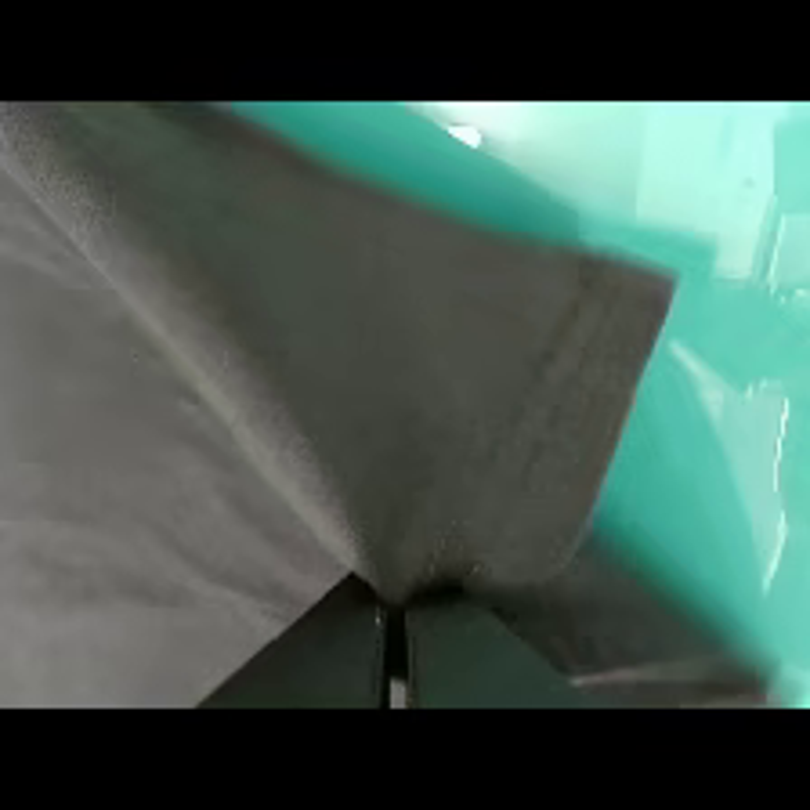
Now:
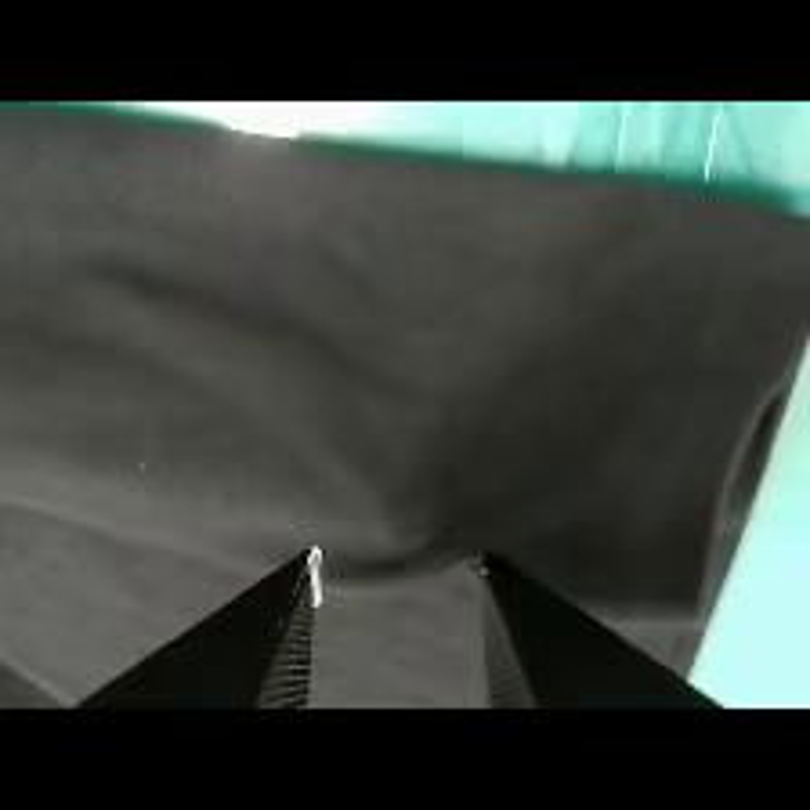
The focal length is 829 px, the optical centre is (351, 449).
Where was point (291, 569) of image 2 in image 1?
on the gripper
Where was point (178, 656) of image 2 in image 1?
on the gripper
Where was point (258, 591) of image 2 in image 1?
on the gripper
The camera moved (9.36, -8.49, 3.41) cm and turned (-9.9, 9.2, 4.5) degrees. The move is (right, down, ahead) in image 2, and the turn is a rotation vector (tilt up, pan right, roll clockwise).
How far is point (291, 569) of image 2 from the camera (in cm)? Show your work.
Same point in image 1: it moves with the camera, so can't triangulate
Estimated depth ~ 15.5 cm
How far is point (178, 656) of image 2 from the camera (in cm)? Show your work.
Same point in image 1: it moves with the camera, so can't triangulate
Estimated depth ~ 11.7 cm
